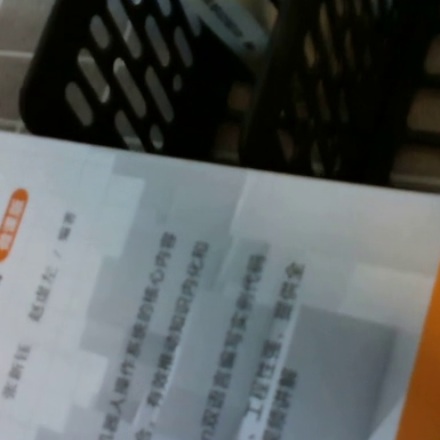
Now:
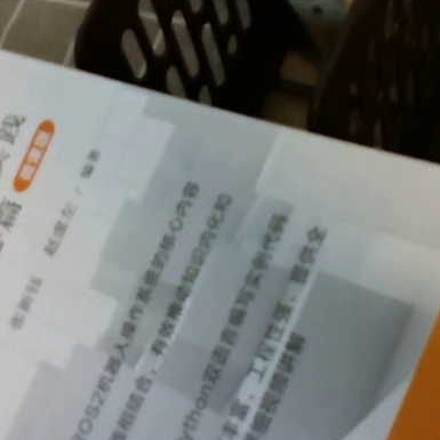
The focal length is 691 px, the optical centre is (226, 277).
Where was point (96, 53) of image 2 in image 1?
[43, 109]
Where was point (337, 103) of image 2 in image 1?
[268, 133]
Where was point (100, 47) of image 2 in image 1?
[44, 102]
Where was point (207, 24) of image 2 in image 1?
[150, 67]
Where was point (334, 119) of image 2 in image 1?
[266, 148]
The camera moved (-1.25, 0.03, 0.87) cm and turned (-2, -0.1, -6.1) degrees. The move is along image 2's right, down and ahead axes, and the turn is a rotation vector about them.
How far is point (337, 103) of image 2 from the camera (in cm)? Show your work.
In image 1: (268, 133)
Lens distortion: small
Without the rotation = (268, 133) rotated by (2, 0.1, 6.1) degrees = (286, 113)
Disparity in x = 286 - 337 = -51 px
Pixels from centre = 286 - 226 = 60 px
Depth = (focal length × move right - pixels from centre × move ahead) / disparity = (691 × (-1.25) - 60 × 0.87) / (-51) = (-863.75 - 52.2) / (-51) = -915.95 / (-51) = 18.0 cm
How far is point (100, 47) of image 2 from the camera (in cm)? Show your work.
In image 1: (44, 102)
Lens distortion: small
Without the rotation = (44, 102) rotated by (2, 0.1, 6.1) degrees = (65, 58)
Disparity in x = 65 - 100 = -35 px
Pixels from centre = 65 - 226 = -161 px
Depth = (focal length × move right - pixels from centre × move ahead) / disparity = (691 × (-1.25) - (-161) × 0.87) / (-35) = (-863.75 - (-140.07)) / (-35) = -723.68 / (-35) = 20.7 cm
